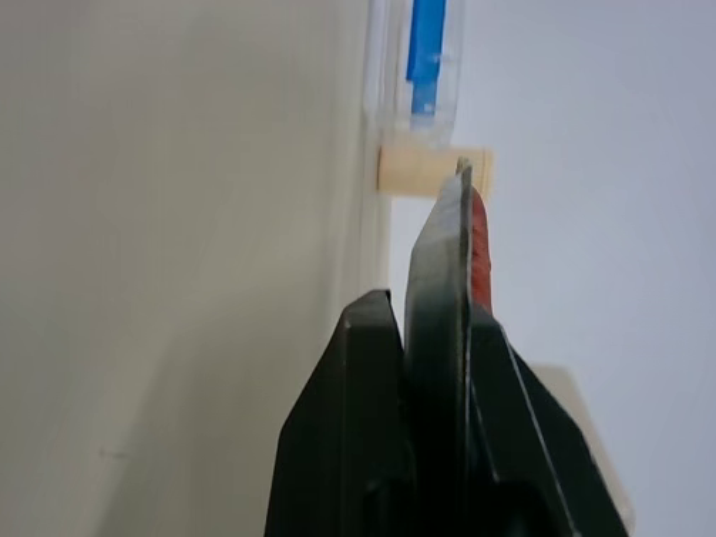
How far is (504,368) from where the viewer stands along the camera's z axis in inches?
2.72

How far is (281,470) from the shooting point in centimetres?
6.3

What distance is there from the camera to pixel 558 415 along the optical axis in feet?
0.221

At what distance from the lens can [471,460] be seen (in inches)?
2.40

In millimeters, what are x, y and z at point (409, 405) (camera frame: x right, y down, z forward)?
(6, 17, 69)

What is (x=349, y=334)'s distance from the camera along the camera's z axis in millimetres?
76

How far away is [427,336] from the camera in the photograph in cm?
7.1

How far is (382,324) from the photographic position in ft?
0.255

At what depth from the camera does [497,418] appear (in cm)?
6.3

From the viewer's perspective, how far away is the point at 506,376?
2.68 inches
